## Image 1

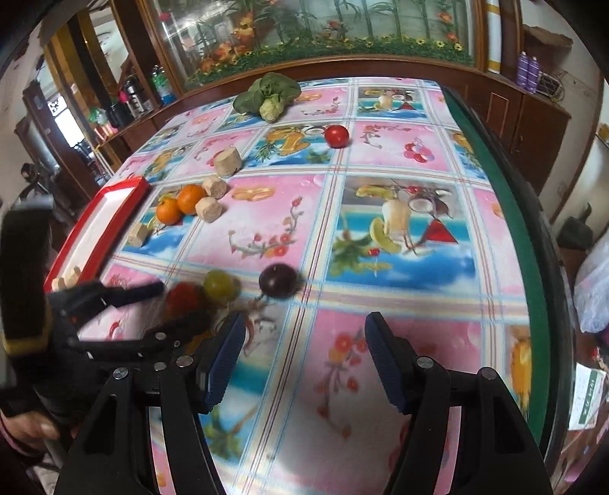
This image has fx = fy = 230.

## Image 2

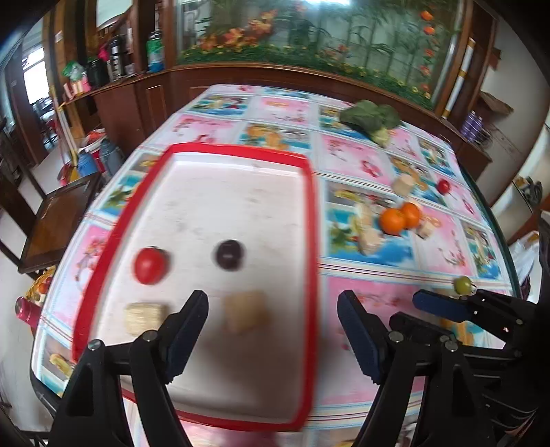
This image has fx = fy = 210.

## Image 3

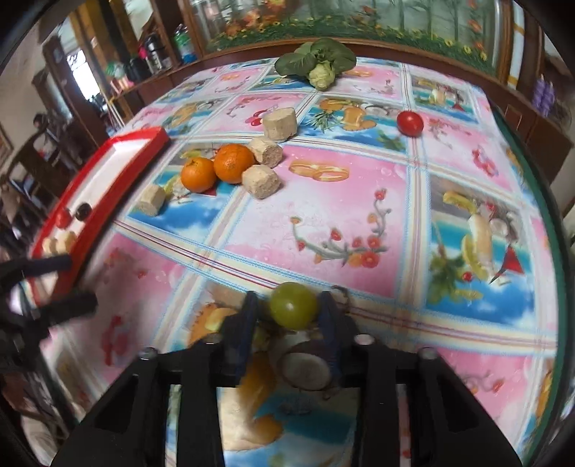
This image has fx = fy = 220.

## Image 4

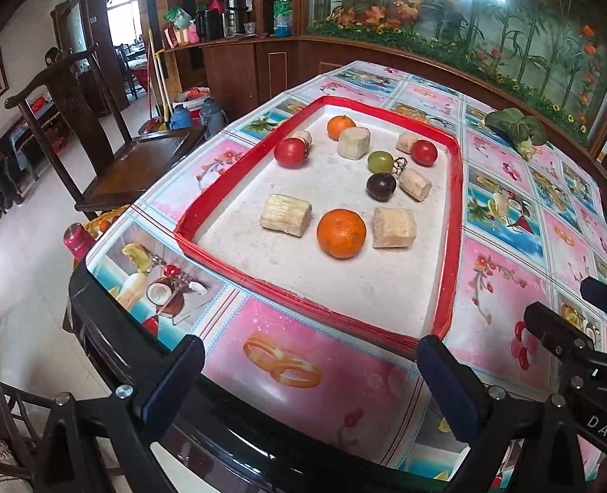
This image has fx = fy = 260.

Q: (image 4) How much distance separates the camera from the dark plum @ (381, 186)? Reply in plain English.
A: The dark plum @ (381, 186) sits about 8.5 inches away.
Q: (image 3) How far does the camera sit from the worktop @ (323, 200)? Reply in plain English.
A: That's 6.5 inches.
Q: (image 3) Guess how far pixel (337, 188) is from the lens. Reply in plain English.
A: Approximately 6.7 inches.
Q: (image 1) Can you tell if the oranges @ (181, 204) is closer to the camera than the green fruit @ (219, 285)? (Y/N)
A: N
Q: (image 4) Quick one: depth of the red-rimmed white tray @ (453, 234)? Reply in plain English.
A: Somewhere near 7.4 inches.
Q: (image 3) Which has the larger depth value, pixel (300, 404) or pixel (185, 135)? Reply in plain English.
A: Looks like pixel (185, 135).
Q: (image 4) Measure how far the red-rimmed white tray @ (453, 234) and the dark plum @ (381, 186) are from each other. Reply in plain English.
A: approx 3.0 inches
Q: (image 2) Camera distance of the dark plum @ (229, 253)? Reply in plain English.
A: I'd estimate 6.9 inches.
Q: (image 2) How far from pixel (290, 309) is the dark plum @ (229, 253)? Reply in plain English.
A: Around 2.8 inches.
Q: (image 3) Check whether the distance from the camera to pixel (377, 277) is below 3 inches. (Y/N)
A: N
